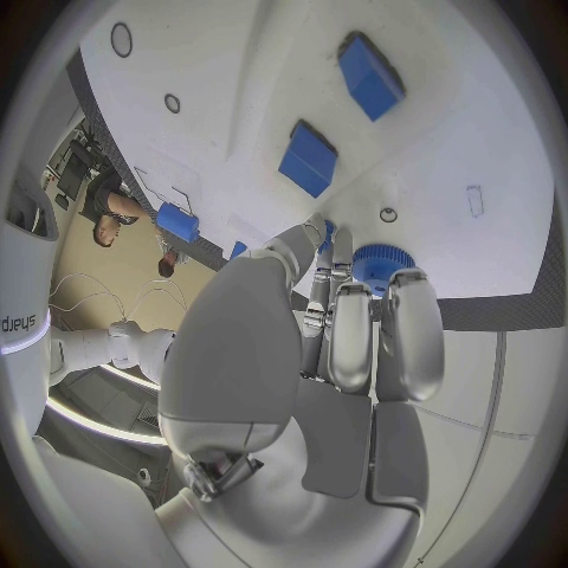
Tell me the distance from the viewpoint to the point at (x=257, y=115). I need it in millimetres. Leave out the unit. 61
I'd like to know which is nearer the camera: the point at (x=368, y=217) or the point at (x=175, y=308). point at (x=368, y=217)
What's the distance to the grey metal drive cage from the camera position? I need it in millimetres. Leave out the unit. Not found
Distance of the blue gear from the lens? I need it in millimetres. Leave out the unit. 108
